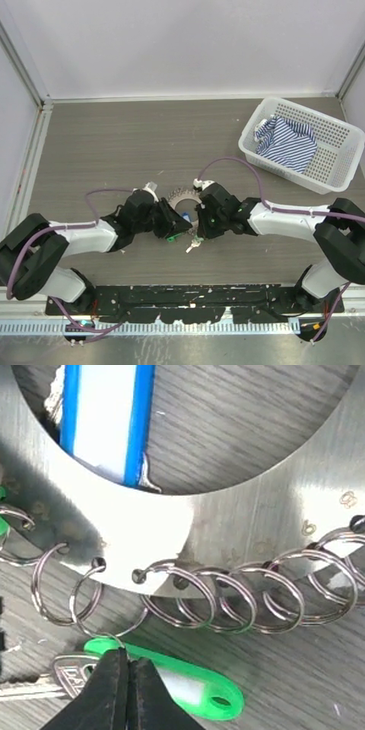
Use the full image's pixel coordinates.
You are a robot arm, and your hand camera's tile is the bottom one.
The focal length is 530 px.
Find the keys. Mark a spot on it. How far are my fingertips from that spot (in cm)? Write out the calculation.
Where the fingertips would meet: at (128, 667), depth ~ 14.9 cm
Keys: at (104, 396), depth ~ 13.0 cm
Forward = object depth - fingertip depth = 13.0 - 14.9 = -1.9 cm
Right of the fingertips ~ -0.5 cm
Down from the fingertips ~ -6.9 cm
Straight-line distance = sqrt(forward**2 + right**2 + down**2) = sqrt((-1.9)**2 + (-0.5)**2 + (-6.9)**2) = 7.2 cm
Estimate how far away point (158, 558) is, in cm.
13.9
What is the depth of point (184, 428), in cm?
13.0
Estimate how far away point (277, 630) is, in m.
0.14
